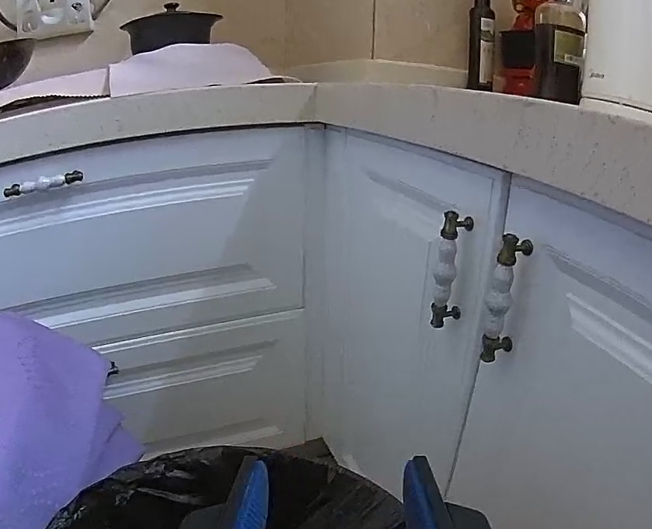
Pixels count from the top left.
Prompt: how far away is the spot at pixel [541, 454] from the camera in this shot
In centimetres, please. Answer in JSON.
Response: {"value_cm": 37.1}

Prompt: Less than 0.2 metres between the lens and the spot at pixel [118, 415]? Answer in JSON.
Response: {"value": false}

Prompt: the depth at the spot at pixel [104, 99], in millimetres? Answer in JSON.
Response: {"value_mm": 573}

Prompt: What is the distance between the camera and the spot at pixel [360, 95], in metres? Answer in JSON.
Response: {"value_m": 0.563}

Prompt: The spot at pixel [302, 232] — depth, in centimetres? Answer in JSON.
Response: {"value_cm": 77.6}

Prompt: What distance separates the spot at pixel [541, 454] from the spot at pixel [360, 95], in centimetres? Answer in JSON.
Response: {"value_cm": 44.4}

